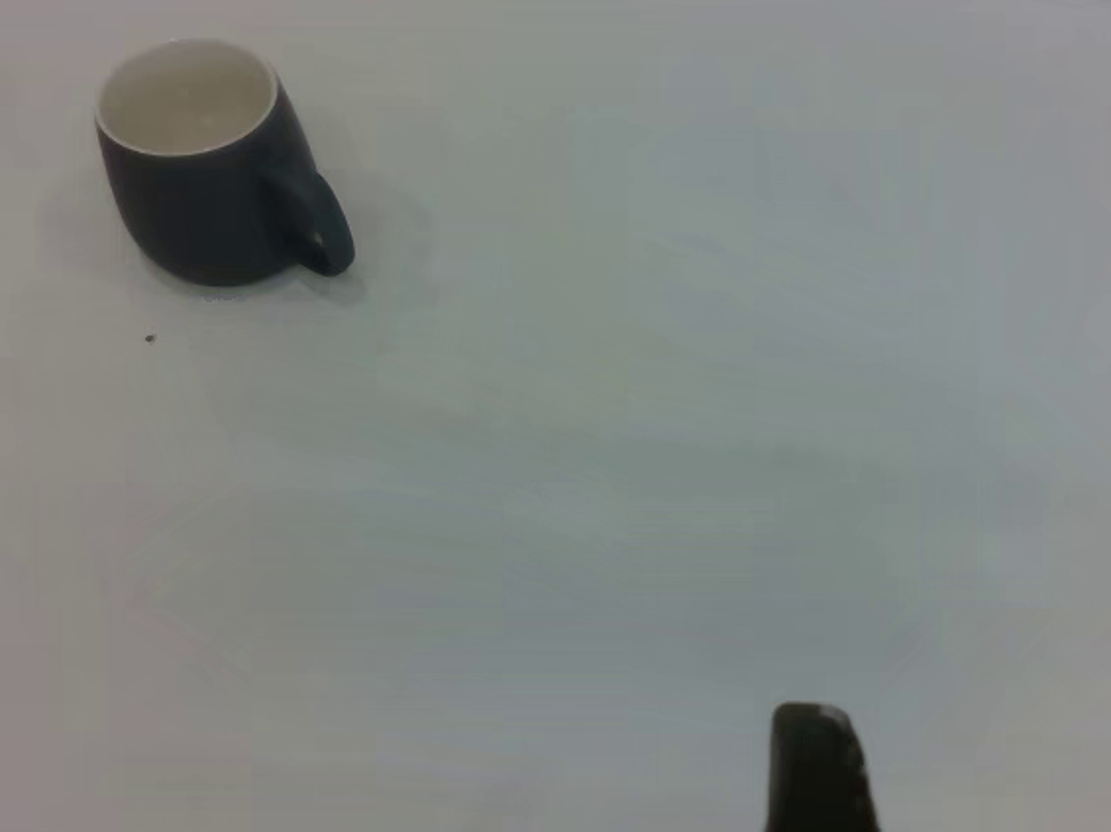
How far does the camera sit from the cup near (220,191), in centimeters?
53.7 centimeters

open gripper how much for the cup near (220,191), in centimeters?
9.3 centimeters

